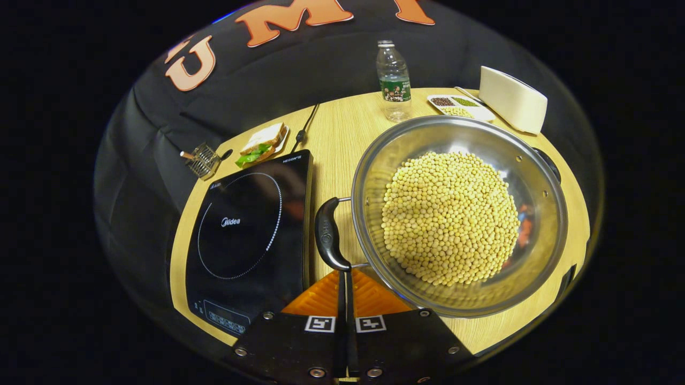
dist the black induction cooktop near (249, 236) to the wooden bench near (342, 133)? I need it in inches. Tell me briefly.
~11.2 inches
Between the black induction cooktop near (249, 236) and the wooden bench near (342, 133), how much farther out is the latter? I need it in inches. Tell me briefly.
Something like 6.0 inches.
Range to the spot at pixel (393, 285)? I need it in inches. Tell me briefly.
About 4.6 inches from the camera.
